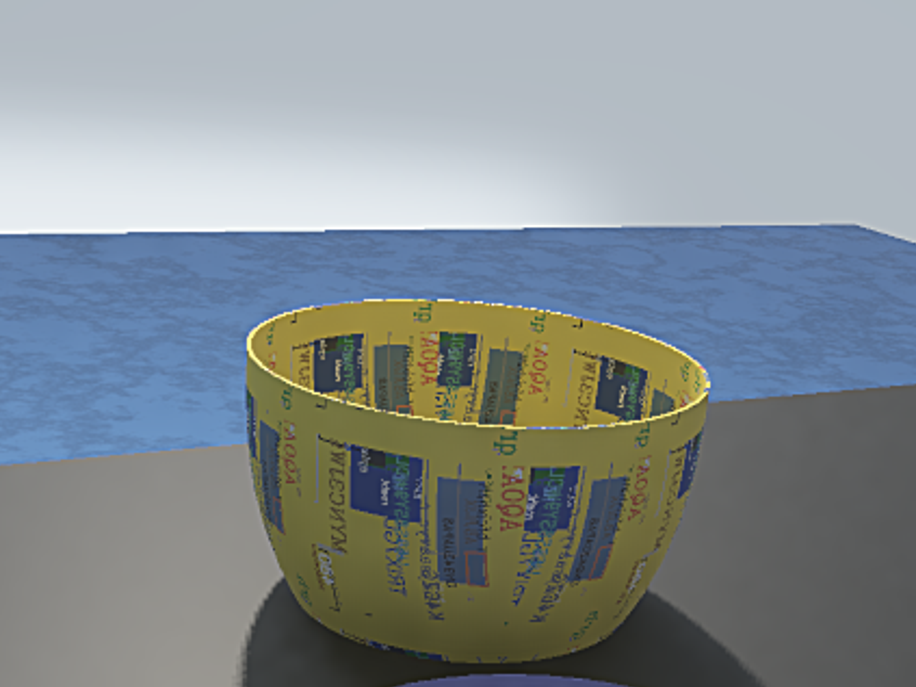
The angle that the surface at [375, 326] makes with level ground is 89 degrees.
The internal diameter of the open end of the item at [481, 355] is 7.6 inches.
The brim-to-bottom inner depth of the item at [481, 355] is 4.2 inches.
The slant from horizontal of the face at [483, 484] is 88 degrees.
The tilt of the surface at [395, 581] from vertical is 15 degrees.
